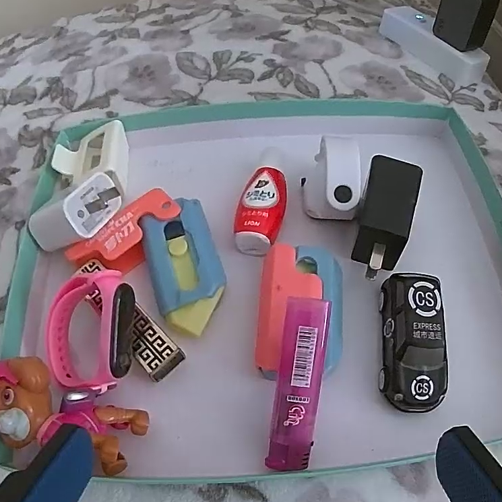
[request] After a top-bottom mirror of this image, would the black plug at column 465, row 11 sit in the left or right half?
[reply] right
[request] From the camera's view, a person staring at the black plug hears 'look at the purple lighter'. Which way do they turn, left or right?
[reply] left
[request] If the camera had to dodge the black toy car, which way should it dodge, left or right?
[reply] left
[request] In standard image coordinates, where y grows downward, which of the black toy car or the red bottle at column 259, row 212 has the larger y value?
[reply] the black toy car
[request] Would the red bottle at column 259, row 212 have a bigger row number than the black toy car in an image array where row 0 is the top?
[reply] no
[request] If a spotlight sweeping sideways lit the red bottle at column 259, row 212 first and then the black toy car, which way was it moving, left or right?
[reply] right
